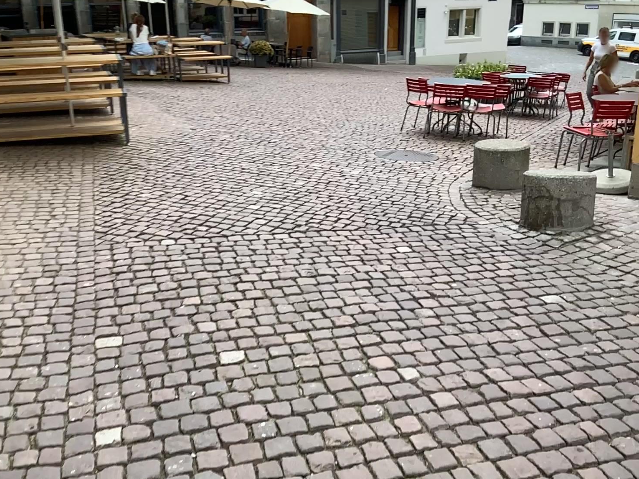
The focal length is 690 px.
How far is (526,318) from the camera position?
3.43 m

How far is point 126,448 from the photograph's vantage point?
2391mm

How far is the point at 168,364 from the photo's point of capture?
2952 mm

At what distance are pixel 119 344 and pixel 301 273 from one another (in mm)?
1190

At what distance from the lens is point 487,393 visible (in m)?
2.74

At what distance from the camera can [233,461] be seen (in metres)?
2.32

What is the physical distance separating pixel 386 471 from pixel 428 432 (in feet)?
0.91

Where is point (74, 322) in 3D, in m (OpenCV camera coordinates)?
(-1.18, 0.40, 3.34)

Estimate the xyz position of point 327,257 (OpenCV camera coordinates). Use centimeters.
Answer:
(5, 11, 423)

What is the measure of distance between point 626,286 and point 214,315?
228 cm

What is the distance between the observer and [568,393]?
8.99 ft

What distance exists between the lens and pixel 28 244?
4.42 metres

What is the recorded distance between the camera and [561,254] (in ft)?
14.5

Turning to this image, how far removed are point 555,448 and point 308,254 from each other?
2170mm

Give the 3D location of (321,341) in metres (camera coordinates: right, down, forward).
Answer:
(0.01, 0.47, 3.16)

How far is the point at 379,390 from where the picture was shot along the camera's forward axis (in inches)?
109
